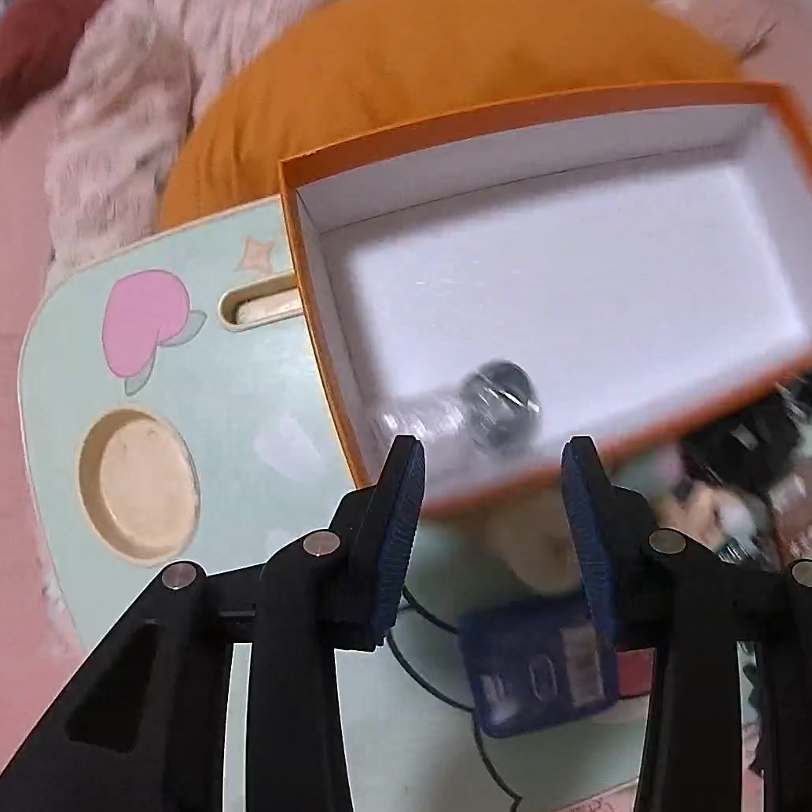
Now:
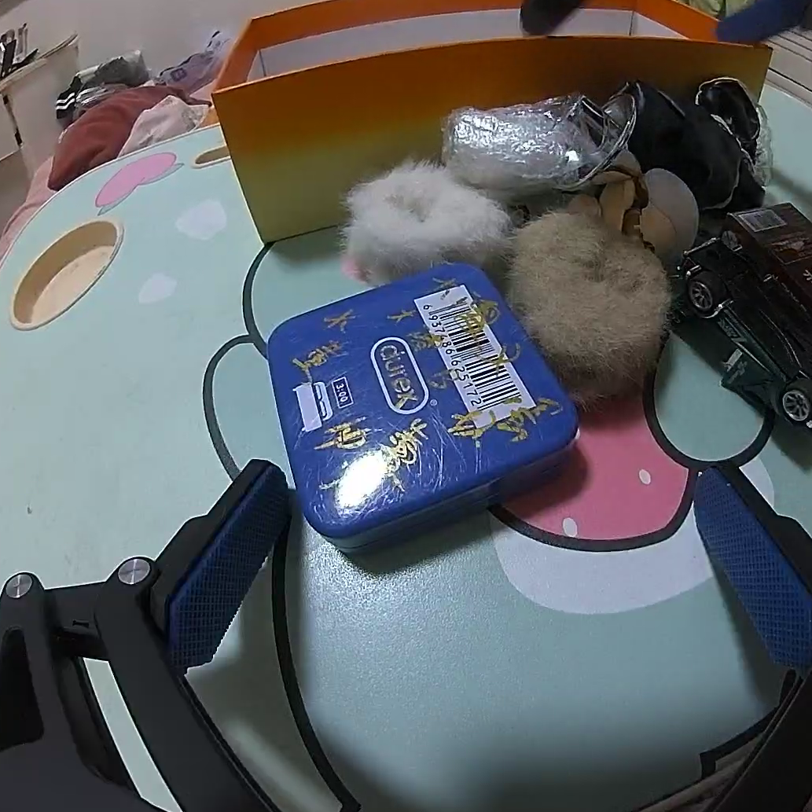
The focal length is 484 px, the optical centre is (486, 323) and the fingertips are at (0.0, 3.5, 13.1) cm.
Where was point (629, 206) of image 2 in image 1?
[711, 517]
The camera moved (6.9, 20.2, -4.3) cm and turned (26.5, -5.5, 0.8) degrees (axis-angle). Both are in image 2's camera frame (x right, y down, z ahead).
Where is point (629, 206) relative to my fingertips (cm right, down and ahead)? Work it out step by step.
Match in image 1: (711, 517)
Lens distortion: too large to triangulate
Depth by eye ≈ 16.0 cm
Right of the camera ≈ 5.0 cm
Down from the camera ≈ -4.1 cm
From the fingertips = (right, down, depth) − fingertips = (5.0, -4.1, 16.0) − (0.0, 3.5, 13.1) = (5.0, -7.6, 2.9) cm
Between the fingers? no
